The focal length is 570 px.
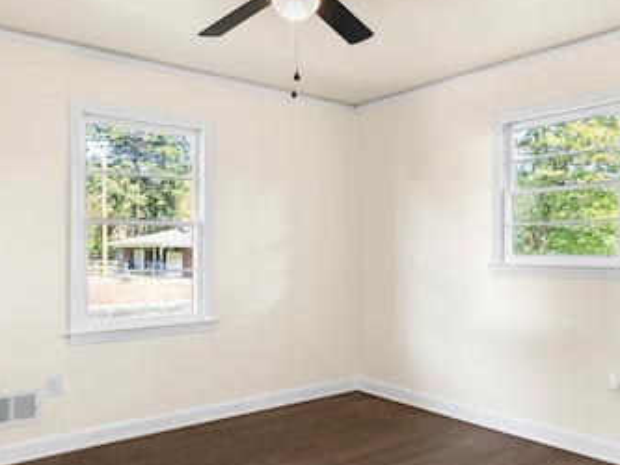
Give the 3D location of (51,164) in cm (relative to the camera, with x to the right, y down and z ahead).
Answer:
(-167, -44, 383)

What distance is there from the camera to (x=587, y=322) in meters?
3.61

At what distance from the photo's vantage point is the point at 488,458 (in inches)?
140

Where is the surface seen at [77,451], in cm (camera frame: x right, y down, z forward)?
(-152, 145, 381)

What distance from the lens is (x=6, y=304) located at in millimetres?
3656

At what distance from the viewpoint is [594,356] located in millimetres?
3568

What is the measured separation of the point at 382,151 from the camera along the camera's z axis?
5.20 metres

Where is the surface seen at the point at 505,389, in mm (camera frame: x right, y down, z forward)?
(1438, 1153, 4083)

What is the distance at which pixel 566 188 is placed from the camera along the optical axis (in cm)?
381

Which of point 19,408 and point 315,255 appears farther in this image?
point 315,255

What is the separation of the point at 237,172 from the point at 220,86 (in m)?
0.68

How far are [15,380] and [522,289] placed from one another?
342cm

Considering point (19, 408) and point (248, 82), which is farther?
point (248, 82)

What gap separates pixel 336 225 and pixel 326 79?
1.36 m

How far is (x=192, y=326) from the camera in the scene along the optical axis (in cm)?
440

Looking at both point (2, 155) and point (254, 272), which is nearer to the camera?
point (2, 155)

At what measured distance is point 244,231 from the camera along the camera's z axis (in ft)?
15.5

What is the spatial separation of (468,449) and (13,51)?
12.7ft

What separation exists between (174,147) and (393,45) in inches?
71.0

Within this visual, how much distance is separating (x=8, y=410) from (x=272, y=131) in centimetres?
282

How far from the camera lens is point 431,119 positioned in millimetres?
4739
